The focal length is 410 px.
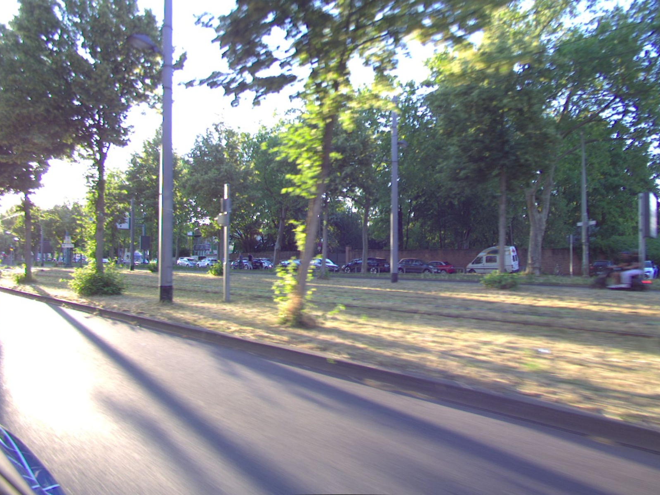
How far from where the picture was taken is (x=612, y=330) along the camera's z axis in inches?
273

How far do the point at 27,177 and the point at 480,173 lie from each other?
2026 cm

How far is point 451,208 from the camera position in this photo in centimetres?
4356

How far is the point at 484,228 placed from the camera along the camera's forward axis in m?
47.7

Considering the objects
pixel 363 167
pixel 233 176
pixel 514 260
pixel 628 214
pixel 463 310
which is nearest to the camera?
pixel 463 310

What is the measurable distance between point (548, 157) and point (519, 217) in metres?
27.6

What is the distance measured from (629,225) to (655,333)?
183 feet

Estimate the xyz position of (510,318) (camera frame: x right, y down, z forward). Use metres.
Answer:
(3.72, 1.43, 8.38)

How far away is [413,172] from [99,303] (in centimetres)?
2386

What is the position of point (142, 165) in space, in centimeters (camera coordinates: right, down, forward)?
(-1529, -650, 3418)

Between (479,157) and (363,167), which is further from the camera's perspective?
(363,167)

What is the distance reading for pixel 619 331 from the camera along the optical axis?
6.85m

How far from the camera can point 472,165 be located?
51.4 feet

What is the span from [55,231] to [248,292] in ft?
169

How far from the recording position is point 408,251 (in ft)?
150

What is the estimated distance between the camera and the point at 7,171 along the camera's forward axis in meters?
18.8

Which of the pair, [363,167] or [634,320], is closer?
[634,320]

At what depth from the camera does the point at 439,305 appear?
10667mm

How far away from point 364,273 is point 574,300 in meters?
24.5

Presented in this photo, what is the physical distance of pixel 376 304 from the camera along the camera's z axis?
11072mm

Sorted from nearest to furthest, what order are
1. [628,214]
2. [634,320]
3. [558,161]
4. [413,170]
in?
[634,320] < [558,161] < [413,170] < [628,214]

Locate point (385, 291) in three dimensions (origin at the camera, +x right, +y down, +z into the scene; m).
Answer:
(2.06, 1.60, 15.32)

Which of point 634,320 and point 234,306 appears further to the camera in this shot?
point 234,306
